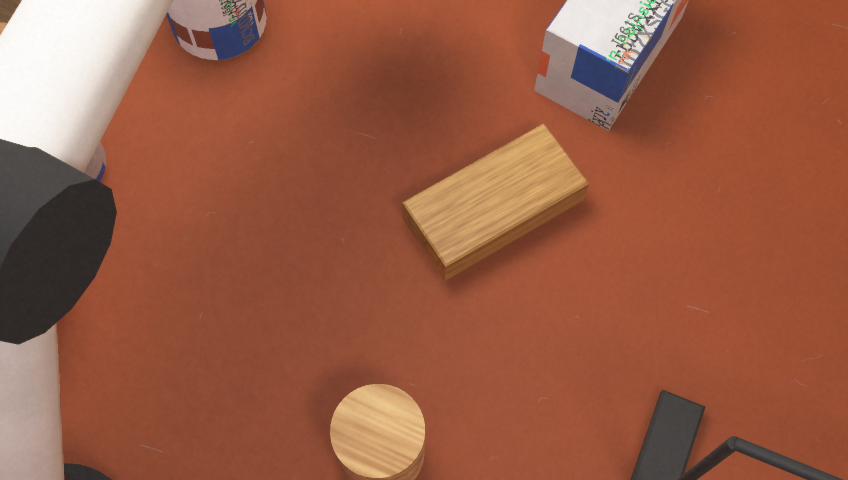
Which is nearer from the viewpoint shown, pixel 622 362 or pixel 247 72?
pixel 622 362

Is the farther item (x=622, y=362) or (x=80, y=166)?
(x=622, y=362)

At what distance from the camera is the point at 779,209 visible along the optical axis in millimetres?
772

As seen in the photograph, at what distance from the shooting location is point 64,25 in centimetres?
42.9

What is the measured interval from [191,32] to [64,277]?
40.3 cm

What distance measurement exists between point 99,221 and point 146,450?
0.321 meters

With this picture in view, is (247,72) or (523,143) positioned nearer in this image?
(523,143)

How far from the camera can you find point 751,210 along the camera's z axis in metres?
0.772

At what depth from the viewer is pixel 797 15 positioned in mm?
838

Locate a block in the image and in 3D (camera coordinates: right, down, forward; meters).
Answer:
(494, 201), at (0.049, -0.027, 0.739)

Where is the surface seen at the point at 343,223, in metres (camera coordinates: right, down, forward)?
(-0.058, -0.012, 0.766)

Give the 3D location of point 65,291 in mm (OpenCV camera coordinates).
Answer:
(-144, 21, 424)

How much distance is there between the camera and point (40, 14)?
431 millimetres

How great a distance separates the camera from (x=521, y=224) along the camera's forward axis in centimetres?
73.8

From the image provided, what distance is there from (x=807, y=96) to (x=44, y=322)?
60.8 cm

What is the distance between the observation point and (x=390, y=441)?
640 millimetres

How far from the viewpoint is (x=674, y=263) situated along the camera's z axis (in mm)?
755

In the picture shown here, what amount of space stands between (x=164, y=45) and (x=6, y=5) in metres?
1.045
